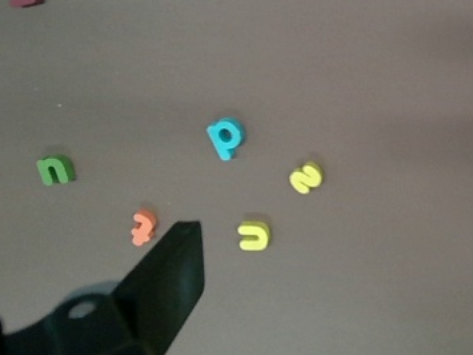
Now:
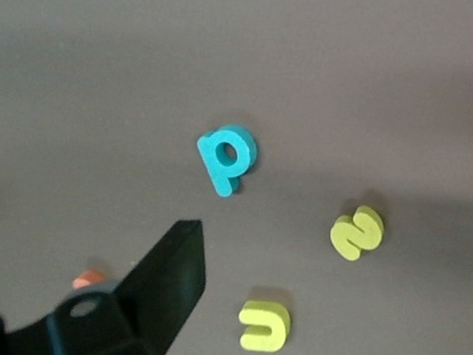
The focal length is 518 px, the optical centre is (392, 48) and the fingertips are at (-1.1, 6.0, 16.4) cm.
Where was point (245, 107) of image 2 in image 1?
[235, 106]
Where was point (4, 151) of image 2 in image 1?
[83, 139]
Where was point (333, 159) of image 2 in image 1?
[290, 135]
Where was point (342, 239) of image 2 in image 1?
[297, 181]
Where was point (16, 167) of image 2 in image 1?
[91, 148]
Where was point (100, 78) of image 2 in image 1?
[143, 92]
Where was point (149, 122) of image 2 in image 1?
[176, 117]
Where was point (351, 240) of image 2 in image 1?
[302, 182]
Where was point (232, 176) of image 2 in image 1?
[229, 148]
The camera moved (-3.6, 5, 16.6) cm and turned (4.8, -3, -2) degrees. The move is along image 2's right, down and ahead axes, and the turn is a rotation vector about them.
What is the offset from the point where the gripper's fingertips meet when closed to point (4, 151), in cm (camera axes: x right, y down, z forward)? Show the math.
In image 1: (83, 139)
Lens distortion: small
Corrected for the turn = (83, 139) rotated by (-4.8, 3, 2) degrees = (110, 171)
Parallax in x = 110 - 4 = 106 px
Pixels from centre = 110 - 392 = -282 px
Depth = (focal length * move right - pixels from centre * move ahead) / parallax = (518 * (-3.6) - (-282) * 16.6) / 106 = (-1864.8 - (-4681.2)) / 106 = 2816.4 / 106 = 26.6 cm
Right of the camera ≈ -20.2 cm
Down from the camera ≈ 5.3 cm
Offset = (right, down, depth) - fingertips = (-20.2, 5.3, 26.6) - (-1.1, 6.0, 16.4) = (-19.1, -0.7, 10.2) cm
Would closing now pinch that exact spot? no
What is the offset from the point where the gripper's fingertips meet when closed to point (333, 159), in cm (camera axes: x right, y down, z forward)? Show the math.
In image 1: (290, 135)
Lens distortion: small, but the shift is too small to rely on once the turn is undone
Estimated depth ≈ 24.8 cm
Right of the camera = (x - centre x) * depth / focal length = (333 - 392) * 24.8 / 518 = -2.8 cm
Down from the camera = (y - centre y) * depth / focal length = (159 - 48) * 24.8 / 518 = 5.3 cm
Offset = (right, down, depth) - fingertips = (-2.8, 5.3, 24.8) - (-1.1, 6.0, 16.4) = (-1.7, -0.7, 8.4) cm
Would closing now pinch that exact spot? no
